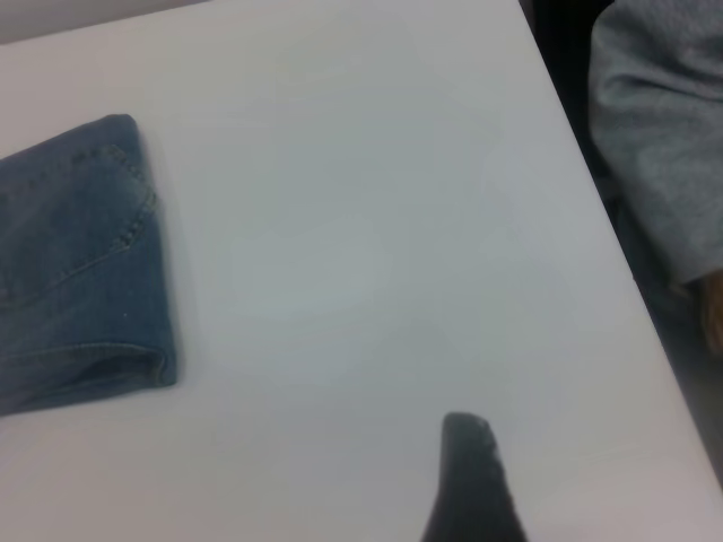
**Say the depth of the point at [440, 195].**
approximately 519 millimeters

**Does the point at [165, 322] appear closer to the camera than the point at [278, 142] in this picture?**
yes

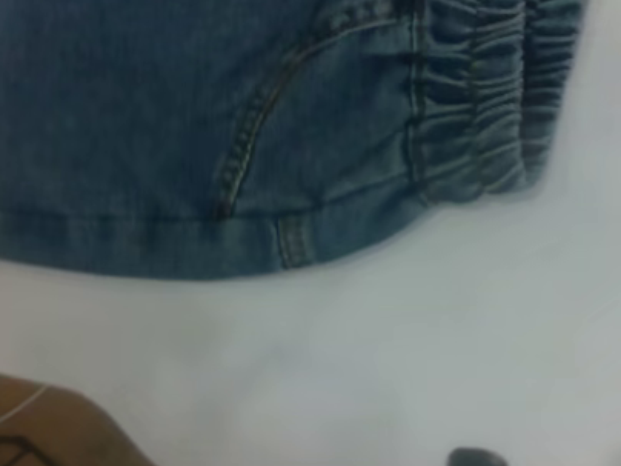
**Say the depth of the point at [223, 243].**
approximately 369 millimeters

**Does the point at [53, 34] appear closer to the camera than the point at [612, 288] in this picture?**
no

